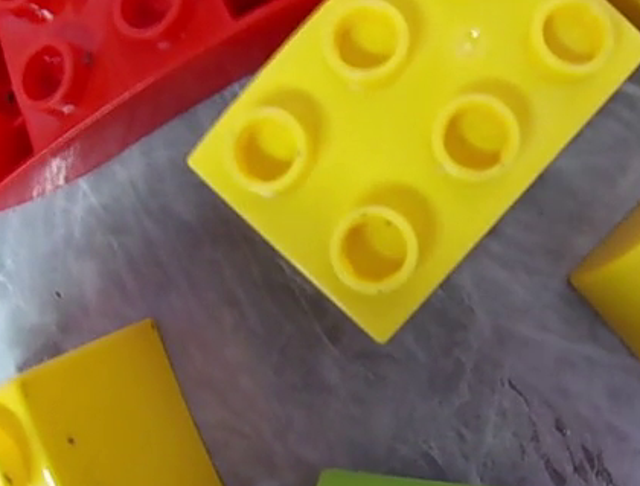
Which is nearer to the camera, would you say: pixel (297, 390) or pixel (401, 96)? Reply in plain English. Between pixel (297, 390) and pixel (401, 96), the lens is nearest to pixel (401, 96).
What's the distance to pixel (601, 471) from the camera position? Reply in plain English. Pixel (601, 471) lies at roughly 0.09 m from the camera.
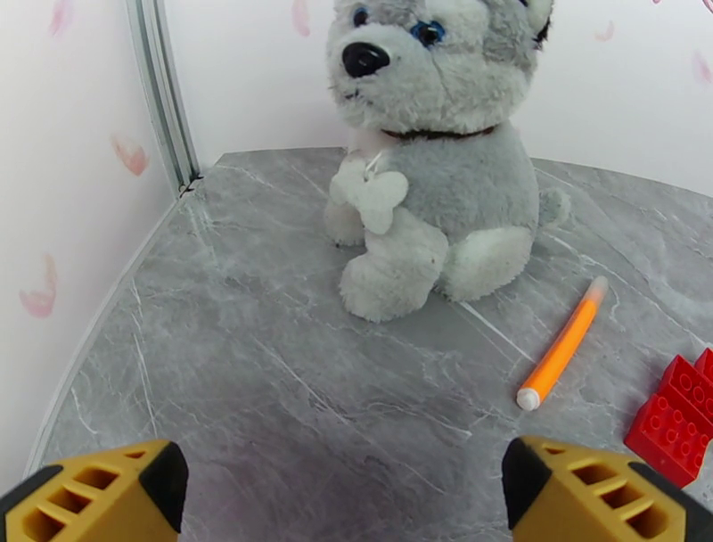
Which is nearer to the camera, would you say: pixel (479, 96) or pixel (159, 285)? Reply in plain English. Between pixel (479, 96) and pixel (159, 285), the lens is nearest to pixel (479, 96).
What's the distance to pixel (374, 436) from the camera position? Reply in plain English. Pixel (374, 436) lies at roughly 0.19 m from the camera.
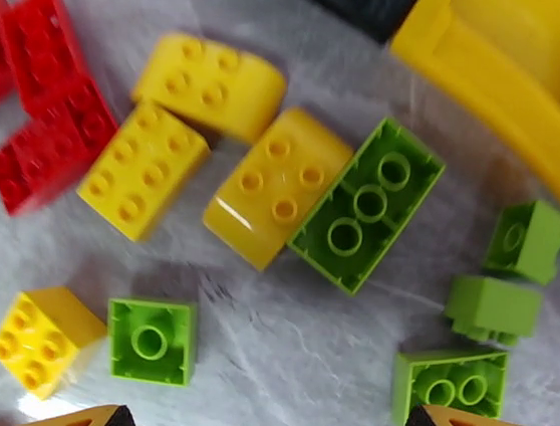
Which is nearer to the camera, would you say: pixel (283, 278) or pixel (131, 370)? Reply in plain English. Between pixel (283, 278) and pixel (131, 370), the lens is nearest to pixel (131, 370).
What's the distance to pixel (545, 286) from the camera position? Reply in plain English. Pixel (545, 286) lies at roughly 0.18 m from the camera.
